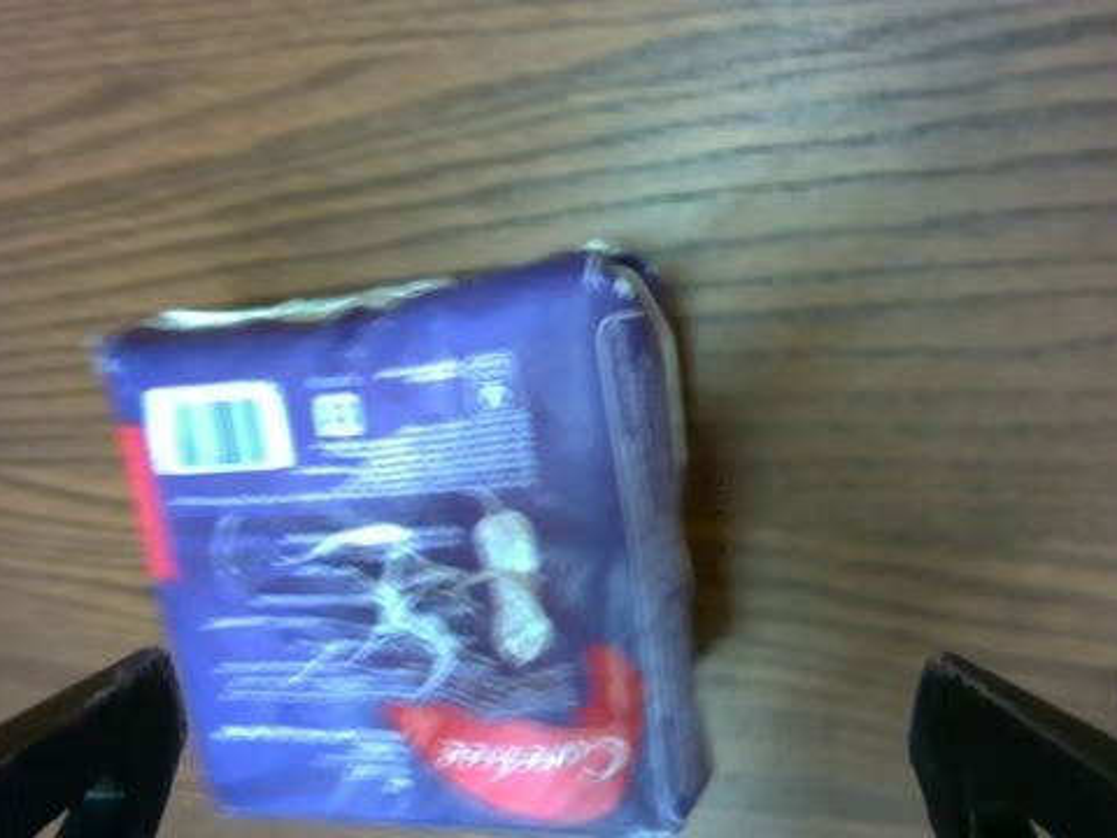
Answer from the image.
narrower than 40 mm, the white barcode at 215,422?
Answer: yes
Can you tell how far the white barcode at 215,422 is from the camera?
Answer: roughly 160 mm
